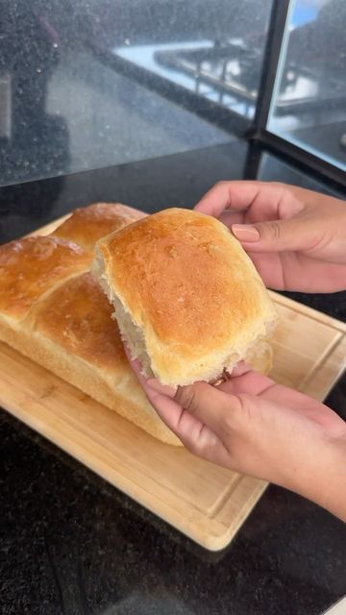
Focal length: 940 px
For a 0.07 meters opening, is the pulled-apart bread roll near (183, 295) narrow enough? Yes or no?
Answer:
No.
